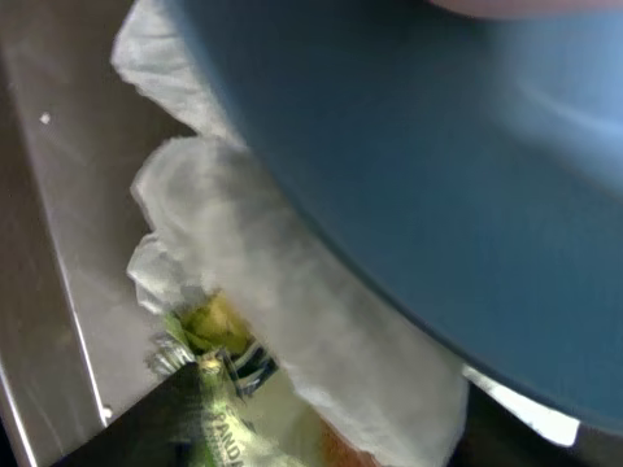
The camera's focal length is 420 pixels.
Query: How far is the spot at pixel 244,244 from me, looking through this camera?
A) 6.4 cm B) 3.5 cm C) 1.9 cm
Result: A) 6.4 cm
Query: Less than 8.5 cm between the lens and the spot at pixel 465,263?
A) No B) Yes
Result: B) Yes
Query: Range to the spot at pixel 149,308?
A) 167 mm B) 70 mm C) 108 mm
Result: C) 108 mm
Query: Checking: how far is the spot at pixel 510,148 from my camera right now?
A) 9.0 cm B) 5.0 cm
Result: A) 9.0 cm
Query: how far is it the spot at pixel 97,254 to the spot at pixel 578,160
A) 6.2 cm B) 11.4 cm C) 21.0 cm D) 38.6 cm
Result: B) 11.4 cm
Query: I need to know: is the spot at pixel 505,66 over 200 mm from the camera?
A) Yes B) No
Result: B) No
